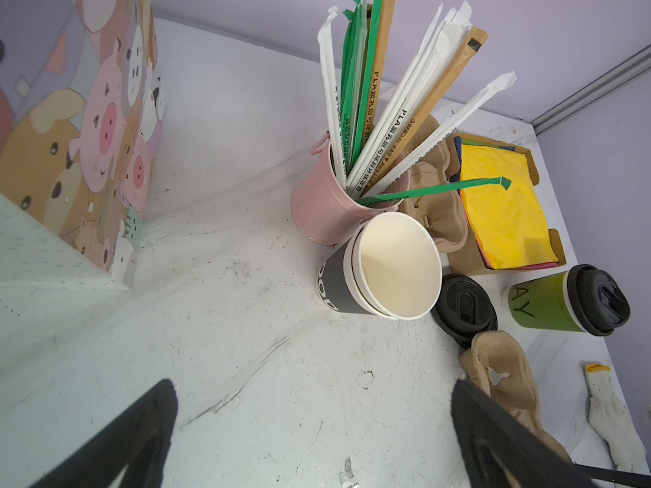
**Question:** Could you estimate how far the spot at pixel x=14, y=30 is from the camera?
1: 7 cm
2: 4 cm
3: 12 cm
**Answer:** 1: 7 cm

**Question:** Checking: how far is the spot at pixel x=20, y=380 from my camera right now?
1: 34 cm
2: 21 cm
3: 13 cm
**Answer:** 2: 21 cm

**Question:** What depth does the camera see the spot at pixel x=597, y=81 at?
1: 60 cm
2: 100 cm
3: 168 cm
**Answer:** 1: 60 cm

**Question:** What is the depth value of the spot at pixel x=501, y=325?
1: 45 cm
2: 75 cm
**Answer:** 1: 45 cm

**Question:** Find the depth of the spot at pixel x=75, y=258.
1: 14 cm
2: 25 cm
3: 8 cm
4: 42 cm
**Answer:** 1: 14 cm

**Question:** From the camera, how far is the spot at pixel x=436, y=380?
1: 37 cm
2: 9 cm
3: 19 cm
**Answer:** 1: 37 cm

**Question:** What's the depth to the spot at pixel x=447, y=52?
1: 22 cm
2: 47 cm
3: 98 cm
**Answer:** 1: 22 cm

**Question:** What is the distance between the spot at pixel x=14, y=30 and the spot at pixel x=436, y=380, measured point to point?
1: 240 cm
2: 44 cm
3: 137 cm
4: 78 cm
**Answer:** 2: 44 cm

